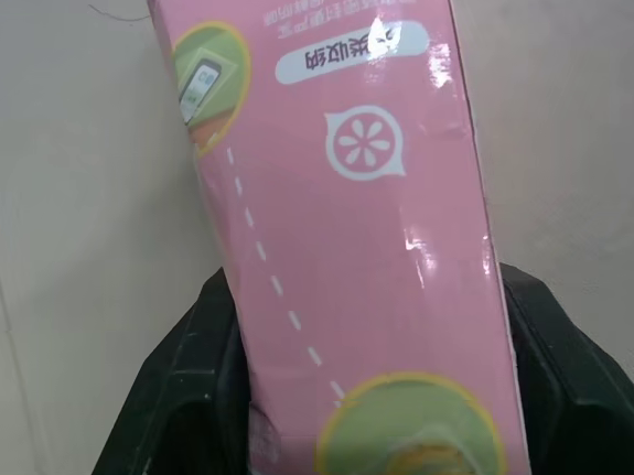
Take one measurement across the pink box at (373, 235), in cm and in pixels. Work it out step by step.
True size ≈ 3.9 cm
Endpoints: (223, 263), (486, 215)
Size in the image = √((486 − 223)² + (263 − 215)²) = 267 px
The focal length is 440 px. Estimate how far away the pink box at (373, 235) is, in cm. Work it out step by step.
Depth = focal length × true size ÷ size in the image = 440 × 3.9 ÷ 267 = 6.4 cm
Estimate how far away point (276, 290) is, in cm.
6.3
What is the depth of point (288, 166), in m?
0.065
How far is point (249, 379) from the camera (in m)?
0.066
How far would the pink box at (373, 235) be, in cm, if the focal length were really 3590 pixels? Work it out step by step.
Depth = focal length × true size ÷ size in the image = 3590 × 3.9 ÷ 267 = 52.4 cm
